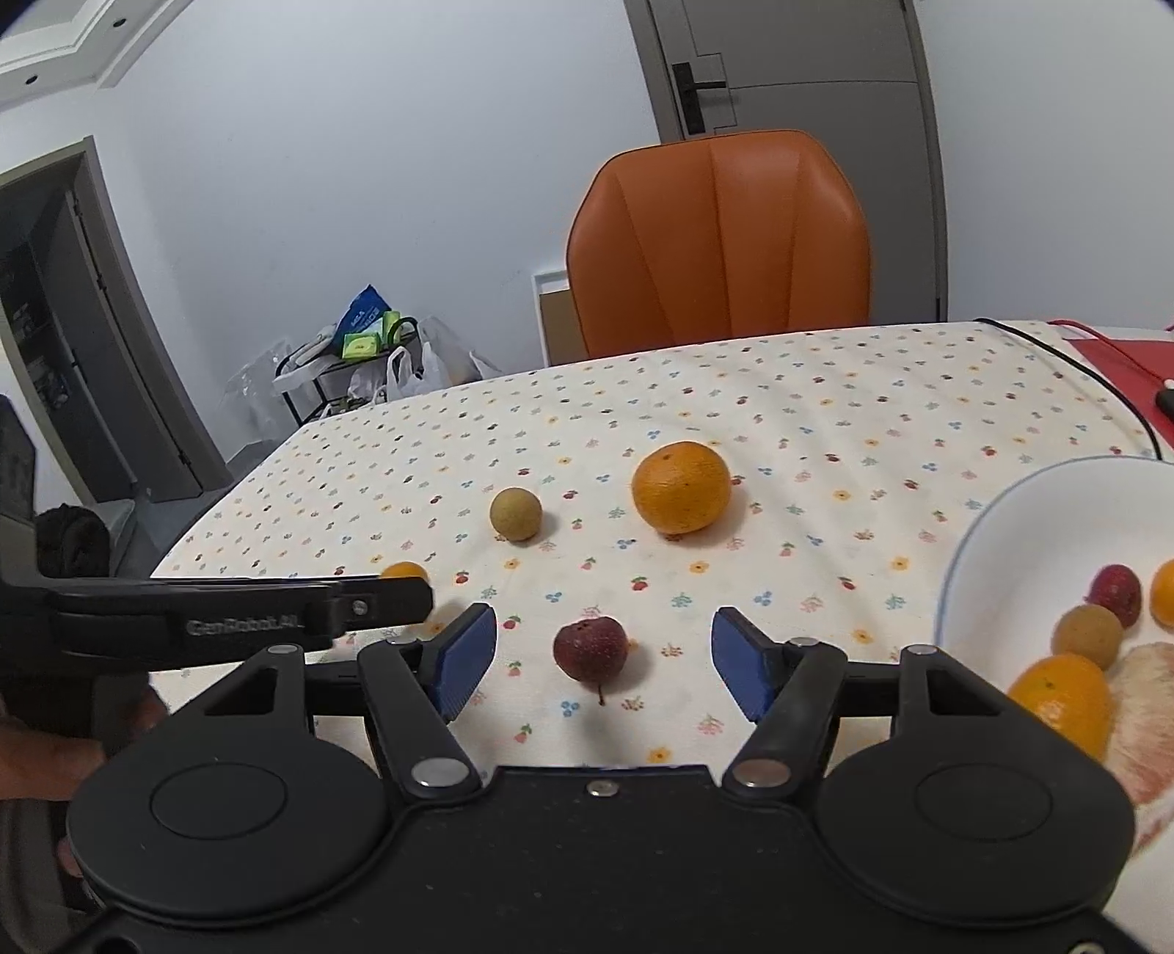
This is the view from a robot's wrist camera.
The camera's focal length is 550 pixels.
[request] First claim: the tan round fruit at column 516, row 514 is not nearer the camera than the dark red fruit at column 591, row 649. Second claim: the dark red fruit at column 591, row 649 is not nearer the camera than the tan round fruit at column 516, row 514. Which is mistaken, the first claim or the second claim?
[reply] the second claim
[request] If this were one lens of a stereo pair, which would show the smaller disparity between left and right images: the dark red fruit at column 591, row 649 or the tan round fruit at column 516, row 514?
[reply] the tan round fruit
